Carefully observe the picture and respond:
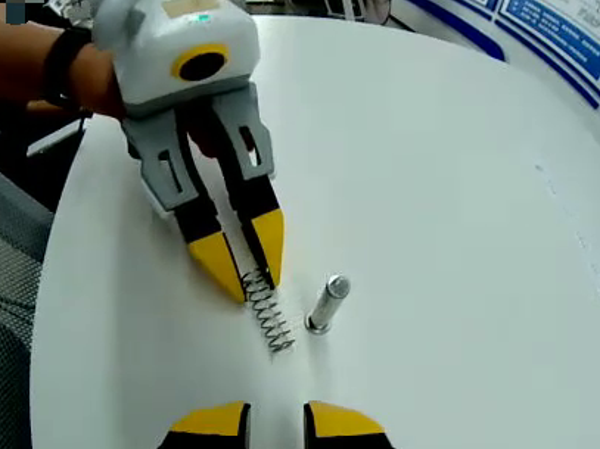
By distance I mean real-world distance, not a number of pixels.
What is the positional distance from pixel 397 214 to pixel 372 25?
0.575 metres

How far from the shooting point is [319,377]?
0.169m

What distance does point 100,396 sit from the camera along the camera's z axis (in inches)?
5.50

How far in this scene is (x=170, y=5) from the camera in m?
0.102

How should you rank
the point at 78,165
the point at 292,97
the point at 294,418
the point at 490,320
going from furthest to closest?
the point at 292,97, the point at 78,165, the point at 490,320, the point at 294,418

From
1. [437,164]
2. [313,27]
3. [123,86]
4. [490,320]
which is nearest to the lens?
[123,86]

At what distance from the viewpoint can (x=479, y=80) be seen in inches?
20.23

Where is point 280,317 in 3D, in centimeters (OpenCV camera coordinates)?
(-1.2, 5.8, 18.9)

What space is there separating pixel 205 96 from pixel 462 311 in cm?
23.1

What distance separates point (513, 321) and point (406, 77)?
38.0cm

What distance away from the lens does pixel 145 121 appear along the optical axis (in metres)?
0.154

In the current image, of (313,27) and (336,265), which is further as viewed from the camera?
(313,27)

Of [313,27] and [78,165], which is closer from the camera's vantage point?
[78,165]

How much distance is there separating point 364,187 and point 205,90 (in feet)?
0.520

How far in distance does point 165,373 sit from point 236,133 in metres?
0.150

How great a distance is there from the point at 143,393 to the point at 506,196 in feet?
1.262

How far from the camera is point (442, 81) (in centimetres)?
45.3

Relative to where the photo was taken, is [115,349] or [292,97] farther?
[292,97]

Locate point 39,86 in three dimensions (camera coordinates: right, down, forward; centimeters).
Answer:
(-19.2, -11.4, 15.6)

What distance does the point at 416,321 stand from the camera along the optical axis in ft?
0.651

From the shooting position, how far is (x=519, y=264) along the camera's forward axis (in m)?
0.243

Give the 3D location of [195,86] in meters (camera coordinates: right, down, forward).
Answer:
(-0.054, -0.075, 0.148)

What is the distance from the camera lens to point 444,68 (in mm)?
501
